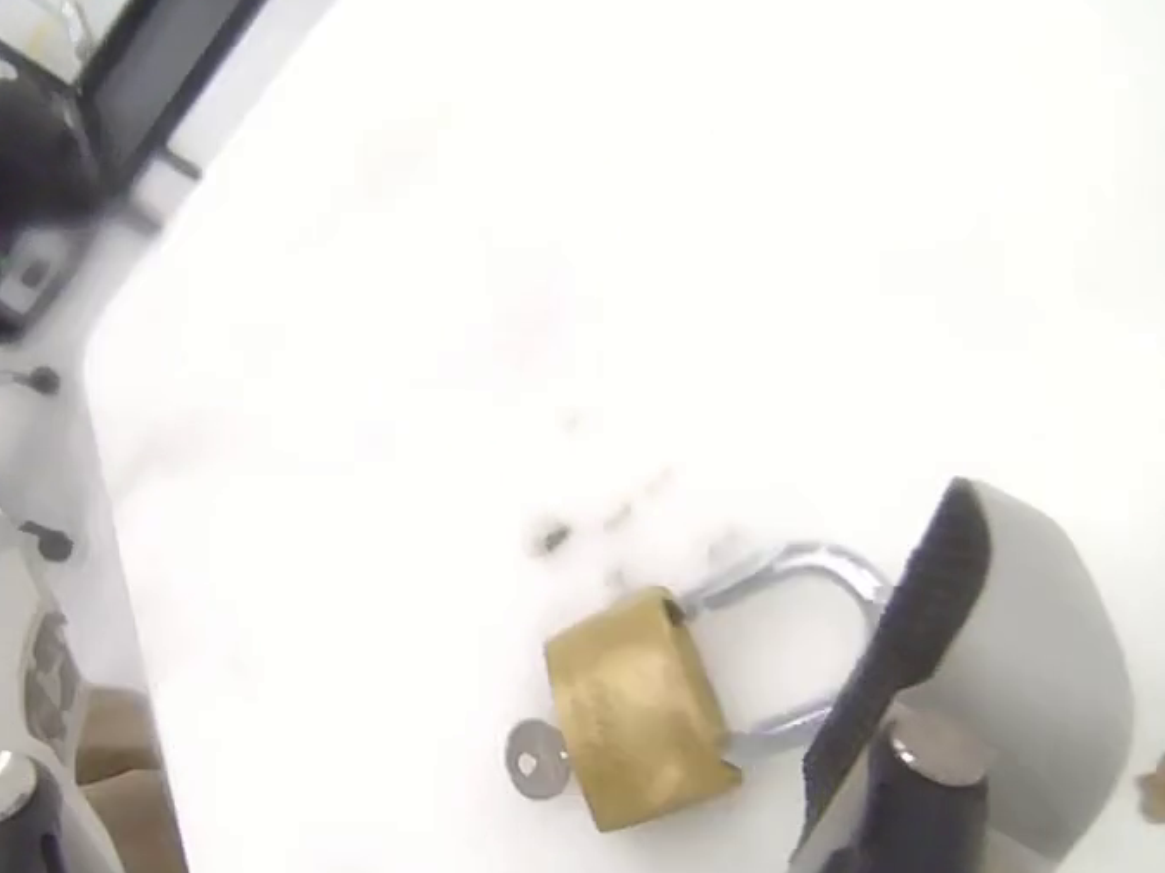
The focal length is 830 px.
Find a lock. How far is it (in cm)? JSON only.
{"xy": [642, 732], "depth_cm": 17.6}
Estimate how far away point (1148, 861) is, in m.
0.131
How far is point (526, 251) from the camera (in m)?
0.257
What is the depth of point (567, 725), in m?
0.187
